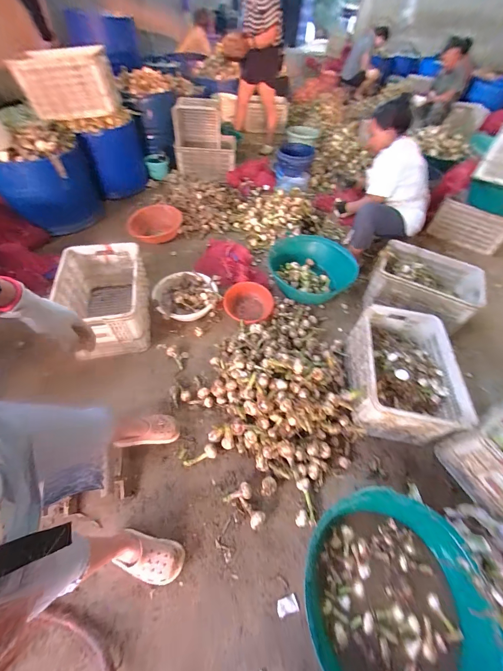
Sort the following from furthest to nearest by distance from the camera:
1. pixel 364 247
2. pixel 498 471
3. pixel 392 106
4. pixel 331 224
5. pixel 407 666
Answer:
pixel 331 224 → pixel 364 247 → pixel 392 106 → pixel 498 471 → pixel 407 666

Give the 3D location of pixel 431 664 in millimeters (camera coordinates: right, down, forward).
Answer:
(544, 996, 798)

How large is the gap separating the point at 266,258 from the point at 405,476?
1.587m

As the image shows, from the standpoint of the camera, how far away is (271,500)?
1.057 meters

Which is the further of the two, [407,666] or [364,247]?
[364,247]

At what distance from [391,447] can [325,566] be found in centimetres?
60.1

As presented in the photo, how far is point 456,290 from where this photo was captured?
1.712 m

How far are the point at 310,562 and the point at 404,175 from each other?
2.052m

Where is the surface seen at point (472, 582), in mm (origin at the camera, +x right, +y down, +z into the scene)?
(704, 784, 838)

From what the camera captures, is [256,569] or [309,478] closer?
[256,569]

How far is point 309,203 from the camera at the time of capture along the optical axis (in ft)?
7.459

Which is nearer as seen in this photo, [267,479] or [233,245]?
[267,479]

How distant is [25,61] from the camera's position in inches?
69.17

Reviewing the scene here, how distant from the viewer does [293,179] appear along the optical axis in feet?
7.468

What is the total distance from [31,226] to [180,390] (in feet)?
6.366

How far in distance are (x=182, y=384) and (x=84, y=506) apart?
599mm

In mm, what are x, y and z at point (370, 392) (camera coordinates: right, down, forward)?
(482, 229, 1065)

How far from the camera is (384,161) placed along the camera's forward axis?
1665 millimetres

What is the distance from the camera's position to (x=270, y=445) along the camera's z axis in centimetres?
105.9

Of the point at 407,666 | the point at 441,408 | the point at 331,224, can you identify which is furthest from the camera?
the point at 331,224

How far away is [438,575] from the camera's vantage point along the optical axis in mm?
923

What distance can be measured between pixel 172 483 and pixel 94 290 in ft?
4.108

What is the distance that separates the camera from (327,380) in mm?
1225
